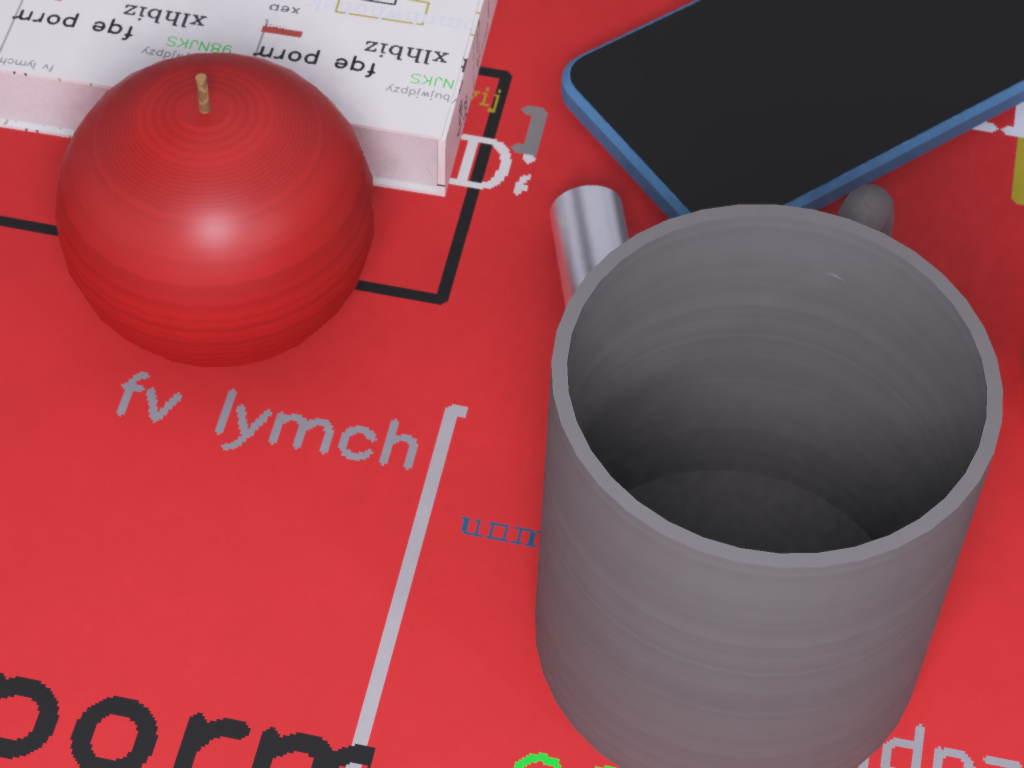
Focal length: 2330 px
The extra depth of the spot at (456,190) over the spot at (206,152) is eight centimetres.
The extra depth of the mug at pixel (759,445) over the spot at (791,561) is eleven centimetres.
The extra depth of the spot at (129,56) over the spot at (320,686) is eight centimetres.
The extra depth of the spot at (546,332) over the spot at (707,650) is twelve centimetres.
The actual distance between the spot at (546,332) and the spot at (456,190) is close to five centimetres.
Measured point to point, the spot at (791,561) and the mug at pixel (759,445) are eleven centimetres apart.
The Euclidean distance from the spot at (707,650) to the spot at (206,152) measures sixteen centimetres.
